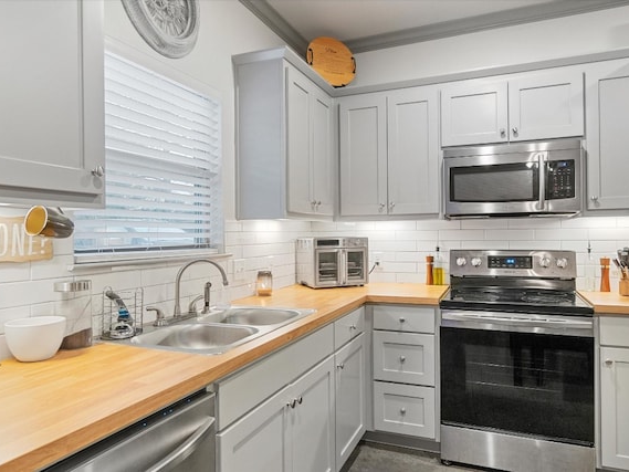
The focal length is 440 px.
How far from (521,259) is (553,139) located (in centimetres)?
77

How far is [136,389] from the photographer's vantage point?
1124mm

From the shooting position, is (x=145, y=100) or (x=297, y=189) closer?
(x=145, y=100)

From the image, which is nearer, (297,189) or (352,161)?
(297,189)

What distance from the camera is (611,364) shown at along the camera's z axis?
2280 millimetres

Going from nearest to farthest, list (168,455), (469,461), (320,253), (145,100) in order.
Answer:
(168,455)
(145,100)
(469,461)
(320,253)

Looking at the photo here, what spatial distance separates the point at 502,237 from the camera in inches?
123

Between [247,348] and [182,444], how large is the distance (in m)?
0.38

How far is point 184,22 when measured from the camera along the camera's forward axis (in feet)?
7.26

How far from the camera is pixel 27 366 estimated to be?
134cm

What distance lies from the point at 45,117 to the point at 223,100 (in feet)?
4.71

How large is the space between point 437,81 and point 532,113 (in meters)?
0.64

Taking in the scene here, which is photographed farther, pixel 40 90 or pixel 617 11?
pixel 617 11

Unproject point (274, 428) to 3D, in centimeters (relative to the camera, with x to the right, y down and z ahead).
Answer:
(-15, 72, 166)

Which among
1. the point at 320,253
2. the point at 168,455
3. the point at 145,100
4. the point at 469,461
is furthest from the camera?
the point at 320,253

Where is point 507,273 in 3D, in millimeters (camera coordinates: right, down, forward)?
(1274, 247, 2893)

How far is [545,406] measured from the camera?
237cm

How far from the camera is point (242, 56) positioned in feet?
8.52

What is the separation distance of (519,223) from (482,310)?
2.94ft

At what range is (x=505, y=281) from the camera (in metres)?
2.92

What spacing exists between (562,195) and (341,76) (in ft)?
5.76

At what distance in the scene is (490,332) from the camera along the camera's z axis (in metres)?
2.47

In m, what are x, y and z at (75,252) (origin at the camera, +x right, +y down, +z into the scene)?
(-0.92, 0.06, 1.73)
